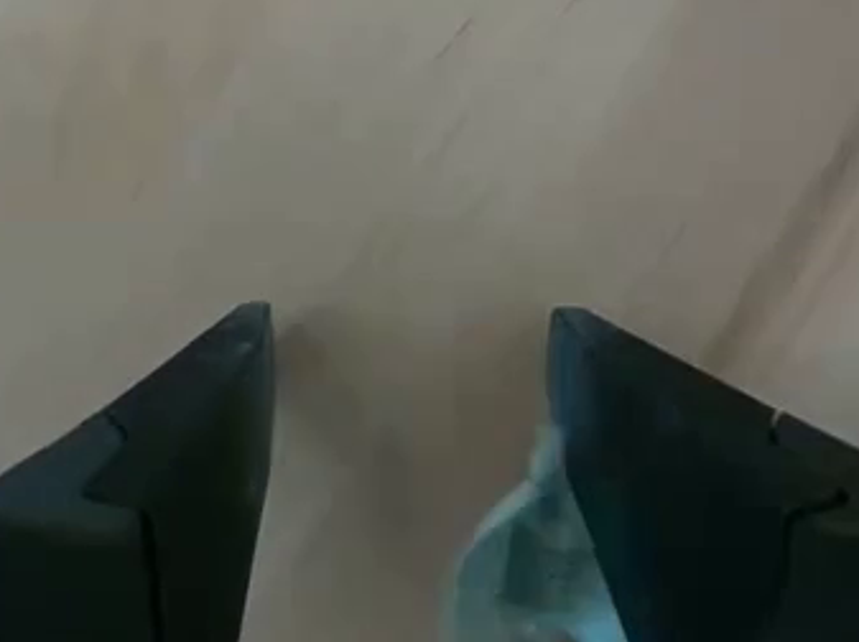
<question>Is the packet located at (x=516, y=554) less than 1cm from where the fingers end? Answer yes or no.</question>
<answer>No</answer>
